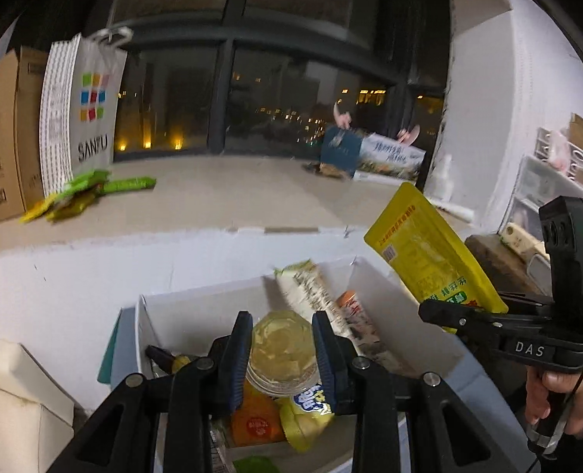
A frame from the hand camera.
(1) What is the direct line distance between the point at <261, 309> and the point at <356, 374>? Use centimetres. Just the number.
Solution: 22.5
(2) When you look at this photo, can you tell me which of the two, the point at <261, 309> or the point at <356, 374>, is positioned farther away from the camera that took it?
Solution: point at <261, 309>
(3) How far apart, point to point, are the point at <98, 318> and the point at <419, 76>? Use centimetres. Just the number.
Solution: 132.8
